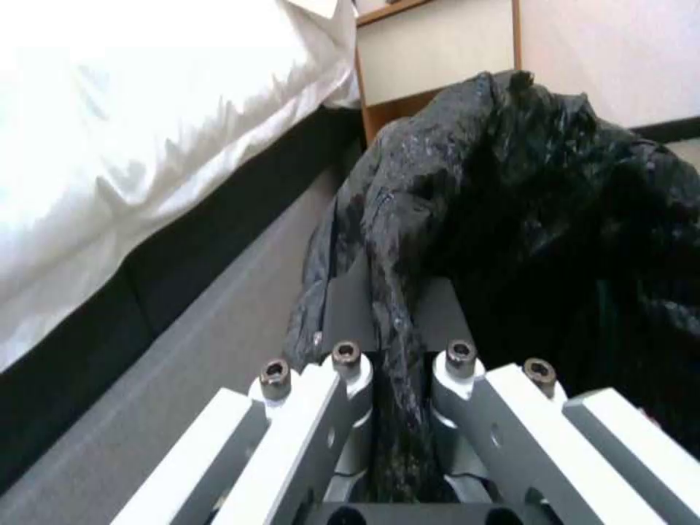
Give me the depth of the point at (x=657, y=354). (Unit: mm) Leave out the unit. 179
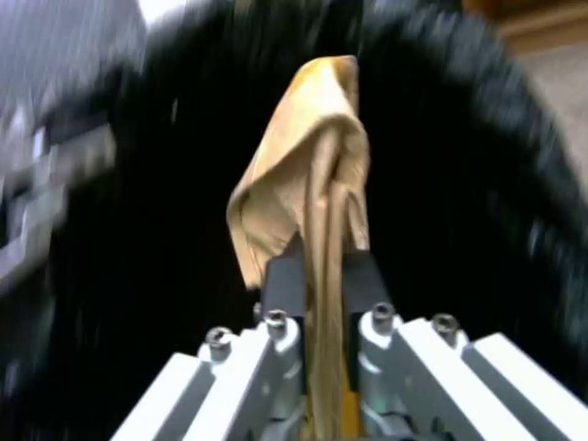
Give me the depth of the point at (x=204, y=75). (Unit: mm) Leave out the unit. 183
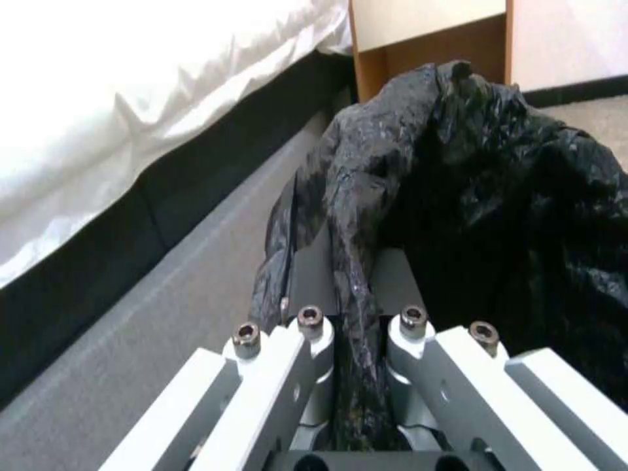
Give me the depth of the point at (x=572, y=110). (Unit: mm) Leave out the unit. 976
